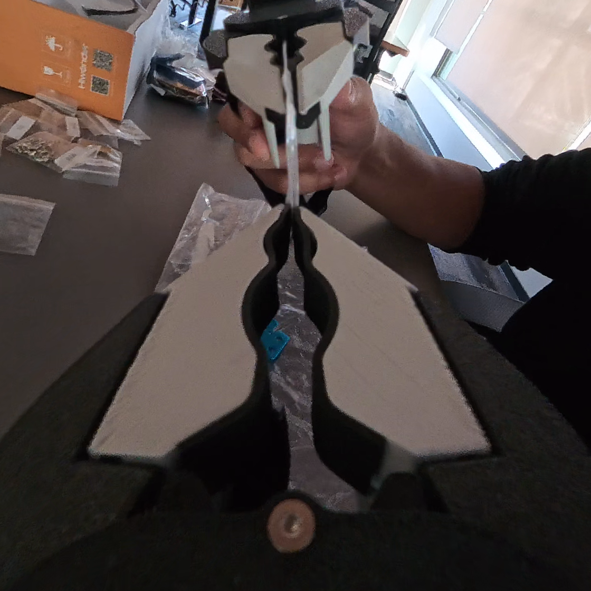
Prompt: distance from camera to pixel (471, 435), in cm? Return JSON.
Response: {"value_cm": 6.9}

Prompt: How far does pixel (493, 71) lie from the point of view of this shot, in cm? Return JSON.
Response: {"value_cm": 327.6}

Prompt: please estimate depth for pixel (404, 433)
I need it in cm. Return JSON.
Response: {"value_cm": 6.9}

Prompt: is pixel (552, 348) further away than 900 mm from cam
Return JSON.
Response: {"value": false}

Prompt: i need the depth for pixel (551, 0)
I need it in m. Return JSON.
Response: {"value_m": 2.715}

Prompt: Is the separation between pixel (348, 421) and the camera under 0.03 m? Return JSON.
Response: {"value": false}

